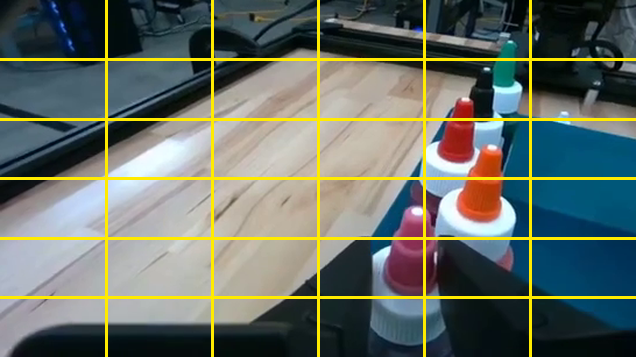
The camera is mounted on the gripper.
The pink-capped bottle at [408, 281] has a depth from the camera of 99 mm.
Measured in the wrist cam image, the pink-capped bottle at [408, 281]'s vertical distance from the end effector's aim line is 1 mm down.
